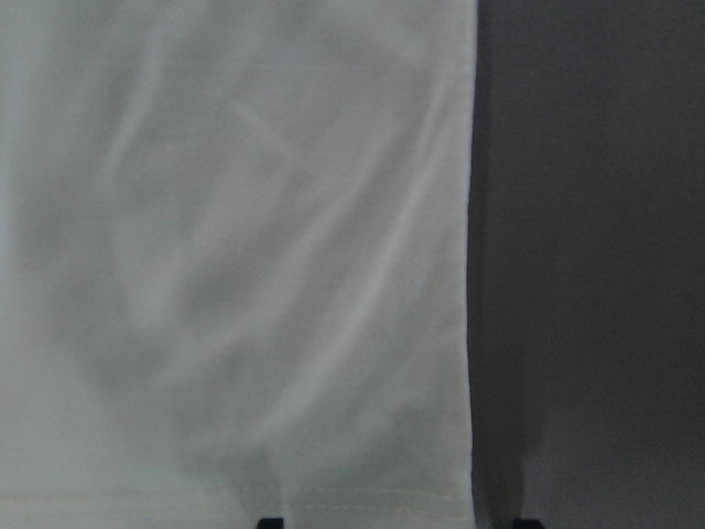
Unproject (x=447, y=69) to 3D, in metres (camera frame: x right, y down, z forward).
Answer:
(0.024, -0.048, 0.128)

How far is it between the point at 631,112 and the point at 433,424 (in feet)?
0.324

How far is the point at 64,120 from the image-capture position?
0.133 meters

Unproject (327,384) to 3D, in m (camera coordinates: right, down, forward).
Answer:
(-0.007, 0.034, 0.144)

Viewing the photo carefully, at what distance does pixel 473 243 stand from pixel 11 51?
13.0 cm

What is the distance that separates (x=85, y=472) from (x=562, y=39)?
0.587 feet

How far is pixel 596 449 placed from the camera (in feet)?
0.481

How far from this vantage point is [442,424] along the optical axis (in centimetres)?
14.6

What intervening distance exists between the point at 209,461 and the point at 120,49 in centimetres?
11.6

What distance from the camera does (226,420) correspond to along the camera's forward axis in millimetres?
147

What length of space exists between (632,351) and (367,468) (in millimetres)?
82

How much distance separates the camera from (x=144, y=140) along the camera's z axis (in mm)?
133

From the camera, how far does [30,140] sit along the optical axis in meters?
0.134

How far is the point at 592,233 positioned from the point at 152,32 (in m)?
0.125

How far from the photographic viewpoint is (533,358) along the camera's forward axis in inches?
5.60

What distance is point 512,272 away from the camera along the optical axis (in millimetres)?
138

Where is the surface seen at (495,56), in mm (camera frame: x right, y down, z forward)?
(36, -52, 128)

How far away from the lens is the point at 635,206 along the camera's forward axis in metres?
0.133
